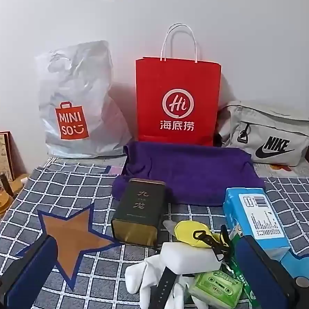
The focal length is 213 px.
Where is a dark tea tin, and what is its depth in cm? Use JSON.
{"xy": [138, 213], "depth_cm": 35.4}
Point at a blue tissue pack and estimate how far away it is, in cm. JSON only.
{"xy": [258, 216], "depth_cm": 35.0}
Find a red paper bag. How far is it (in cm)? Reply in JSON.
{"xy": [178, 102], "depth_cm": 55.1}
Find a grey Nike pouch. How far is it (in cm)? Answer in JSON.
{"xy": [265, 133], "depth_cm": 55.9}
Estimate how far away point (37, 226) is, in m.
0.391
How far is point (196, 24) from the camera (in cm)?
51.7
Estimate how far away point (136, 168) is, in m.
0.541
